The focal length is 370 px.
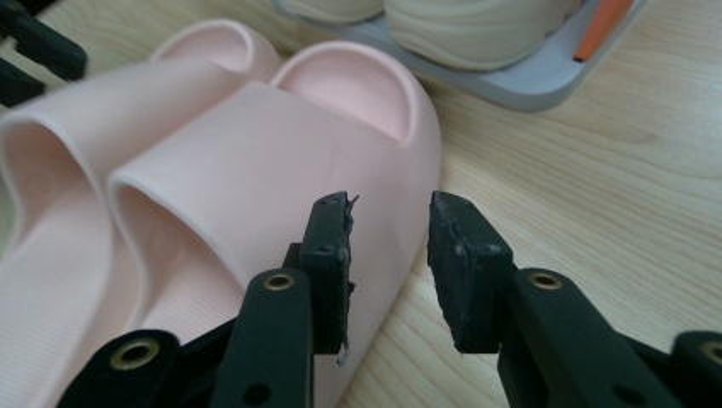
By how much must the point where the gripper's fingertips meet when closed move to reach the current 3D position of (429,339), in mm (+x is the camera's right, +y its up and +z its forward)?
(19, -46, 36)

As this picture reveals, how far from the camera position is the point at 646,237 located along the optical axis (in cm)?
14.5

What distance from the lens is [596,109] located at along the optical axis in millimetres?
177

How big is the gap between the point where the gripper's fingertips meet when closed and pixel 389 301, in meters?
0.051

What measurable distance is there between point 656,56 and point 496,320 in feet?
0.615

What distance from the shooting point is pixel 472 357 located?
0.141 meters

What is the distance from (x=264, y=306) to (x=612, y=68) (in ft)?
0.680

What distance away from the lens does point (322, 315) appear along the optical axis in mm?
76

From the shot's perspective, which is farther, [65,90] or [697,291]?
[65,90]

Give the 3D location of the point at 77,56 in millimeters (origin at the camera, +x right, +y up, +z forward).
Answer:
(-176, 92, 229)

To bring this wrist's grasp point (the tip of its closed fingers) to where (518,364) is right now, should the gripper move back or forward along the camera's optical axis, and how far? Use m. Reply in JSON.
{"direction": "back", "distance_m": 0.043}

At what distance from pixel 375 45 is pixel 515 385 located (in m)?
0.212

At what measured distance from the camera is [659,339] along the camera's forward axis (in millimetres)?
128

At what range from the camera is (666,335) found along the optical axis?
128 millimetres

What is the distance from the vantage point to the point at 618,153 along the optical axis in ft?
0.537

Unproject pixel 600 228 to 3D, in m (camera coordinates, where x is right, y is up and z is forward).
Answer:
(0.099, -0.010, 0.151)

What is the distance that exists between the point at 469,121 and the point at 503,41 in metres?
0.040

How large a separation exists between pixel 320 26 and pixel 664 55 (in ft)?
0.666

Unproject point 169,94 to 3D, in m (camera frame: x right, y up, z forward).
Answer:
(-0.091, 0.053, 0.176)

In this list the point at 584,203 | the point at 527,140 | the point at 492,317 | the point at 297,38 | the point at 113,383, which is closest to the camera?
the point at 113,383

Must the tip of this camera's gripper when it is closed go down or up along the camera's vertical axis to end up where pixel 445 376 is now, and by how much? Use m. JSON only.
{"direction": "down", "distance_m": 0.057}

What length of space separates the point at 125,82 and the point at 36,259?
0.109m

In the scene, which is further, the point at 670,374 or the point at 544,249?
the point at 544,249

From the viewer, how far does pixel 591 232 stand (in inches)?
5.95

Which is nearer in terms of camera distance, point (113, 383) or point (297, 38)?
point (113, 383)

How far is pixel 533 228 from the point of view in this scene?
0.518ft

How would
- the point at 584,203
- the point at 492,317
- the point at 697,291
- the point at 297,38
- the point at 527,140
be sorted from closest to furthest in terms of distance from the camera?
the point at 492,317 < the point at 697,291 < the point at 584,203 < the point at 527,140 < the point at 297,38
